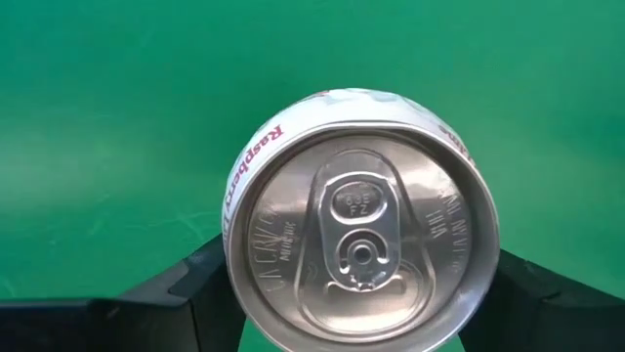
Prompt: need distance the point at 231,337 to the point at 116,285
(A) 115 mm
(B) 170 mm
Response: (B)

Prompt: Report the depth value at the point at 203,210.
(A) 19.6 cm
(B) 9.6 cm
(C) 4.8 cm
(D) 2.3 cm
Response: (A)

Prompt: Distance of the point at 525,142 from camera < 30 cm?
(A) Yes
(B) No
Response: (A)

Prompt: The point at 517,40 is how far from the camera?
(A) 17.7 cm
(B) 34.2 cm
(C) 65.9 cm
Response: (A)

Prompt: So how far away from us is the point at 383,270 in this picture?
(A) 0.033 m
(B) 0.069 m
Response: (B)

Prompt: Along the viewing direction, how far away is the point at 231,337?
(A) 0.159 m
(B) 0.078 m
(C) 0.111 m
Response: (B)

